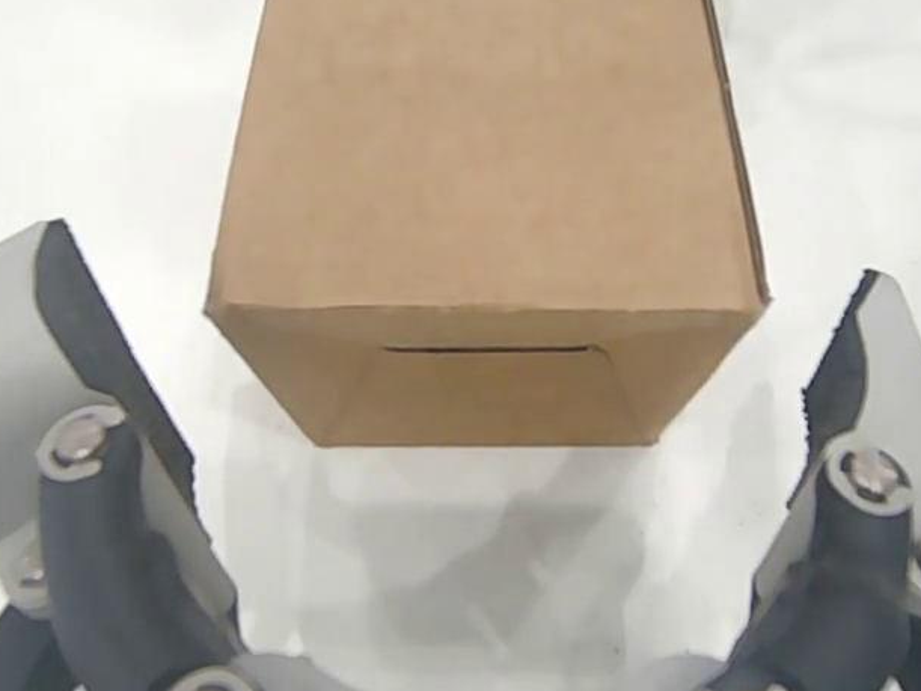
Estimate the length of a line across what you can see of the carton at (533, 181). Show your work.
Actual span ≈ 8.1 cm
Edge pixels: (226, 181), (748, 181)
Span in pixels = 748 - 226 = 522 px
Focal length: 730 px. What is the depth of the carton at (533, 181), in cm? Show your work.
Distance from the camera = focal length × actual span / span in pixels = 730 × 8.1 / 522 = 11.3 cm
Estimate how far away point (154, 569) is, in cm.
7.2
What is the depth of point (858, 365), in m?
0.100
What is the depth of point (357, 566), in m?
0.157
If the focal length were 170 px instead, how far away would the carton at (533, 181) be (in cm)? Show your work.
Distance from the camera = focal length × actual span / span in pixels = 170 × 8.1 / 522 = 2.6 cm
